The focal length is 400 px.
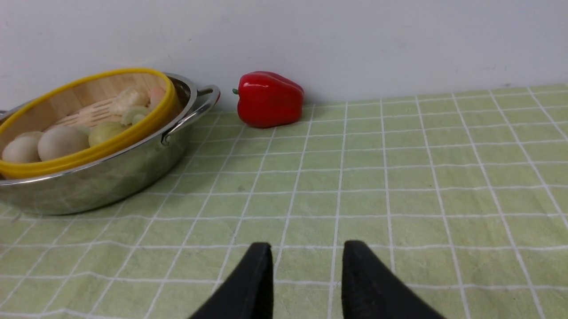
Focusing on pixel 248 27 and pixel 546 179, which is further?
pixel 248 27

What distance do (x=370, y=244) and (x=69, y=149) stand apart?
316mm

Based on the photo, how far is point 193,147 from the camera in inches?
20.51

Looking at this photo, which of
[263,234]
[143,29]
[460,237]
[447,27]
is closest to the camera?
[460,237]

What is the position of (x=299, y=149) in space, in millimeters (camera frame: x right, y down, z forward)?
(9, -21, 477)

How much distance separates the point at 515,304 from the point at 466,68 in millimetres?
341

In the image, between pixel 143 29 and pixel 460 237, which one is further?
pixel 143 29

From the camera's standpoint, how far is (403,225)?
0.347 meters

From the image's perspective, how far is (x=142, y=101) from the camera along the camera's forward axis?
517mm

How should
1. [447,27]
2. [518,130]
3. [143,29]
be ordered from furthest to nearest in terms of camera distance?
[143,29] > [447,27] > [518,130]

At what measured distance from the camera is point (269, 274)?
0.103m

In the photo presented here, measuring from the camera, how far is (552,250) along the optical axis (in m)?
0.302

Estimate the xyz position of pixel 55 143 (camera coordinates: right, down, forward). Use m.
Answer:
(-0.242, -0.024, 0.412)

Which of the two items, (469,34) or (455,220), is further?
(469,34)

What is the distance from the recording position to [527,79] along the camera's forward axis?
0.519m

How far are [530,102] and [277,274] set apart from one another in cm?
37.8

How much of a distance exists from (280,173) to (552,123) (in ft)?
0.992

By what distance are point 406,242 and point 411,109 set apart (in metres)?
0.241

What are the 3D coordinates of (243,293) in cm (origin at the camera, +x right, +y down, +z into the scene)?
(-1.0, 2.7, 8.6)

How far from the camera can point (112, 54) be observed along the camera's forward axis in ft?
1.856

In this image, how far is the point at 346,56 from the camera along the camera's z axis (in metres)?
0.529

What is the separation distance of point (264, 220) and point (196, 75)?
28.5 cm

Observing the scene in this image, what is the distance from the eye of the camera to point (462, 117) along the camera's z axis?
48.3 cm
